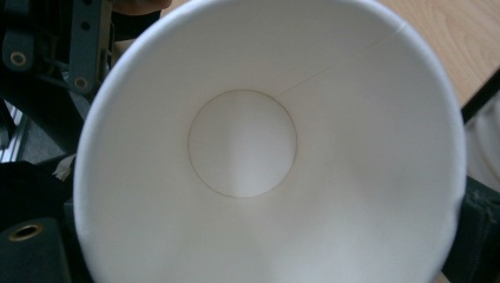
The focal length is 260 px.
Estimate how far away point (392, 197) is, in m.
0.08
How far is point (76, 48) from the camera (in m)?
0.11
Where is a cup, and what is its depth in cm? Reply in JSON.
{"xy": [242, 144], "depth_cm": 12.9}
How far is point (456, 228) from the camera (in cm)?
6.4
